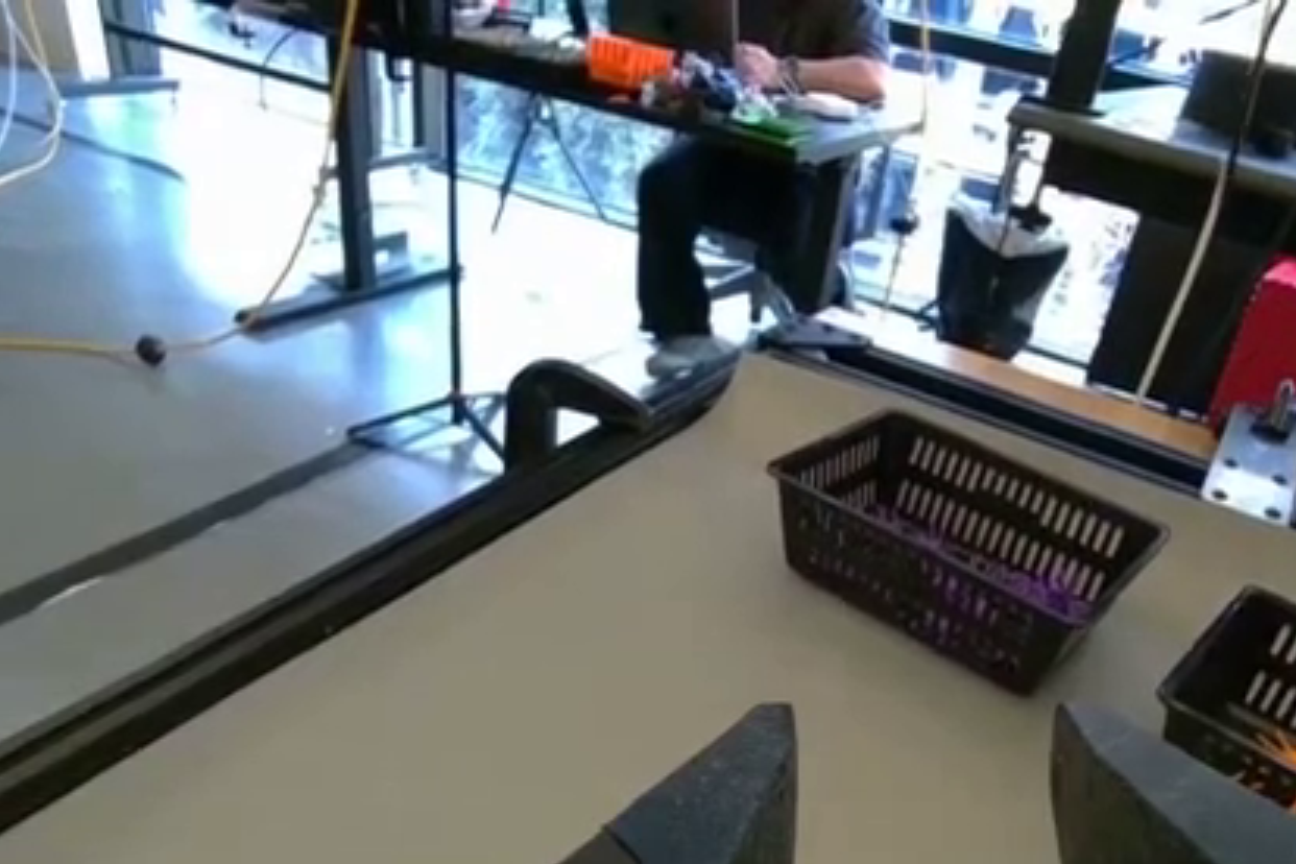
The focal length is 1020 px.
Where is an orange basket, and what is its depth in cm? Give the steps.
Location: (627, 61)
Edges: (590, 57), (663, 71)
Size in pixels = √((663 - 590)² + (71 - 57)²) = 74 px
Actual size ≈ 14.3 cm
Distance from the camera = focal length · actual size / size in pixels = 1020 · 14.3 / 74 = 197.1 cm
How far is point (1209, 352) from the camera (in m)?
1.012
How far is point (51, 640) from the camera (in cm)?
158.7
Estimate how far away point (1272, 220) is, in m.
0.922
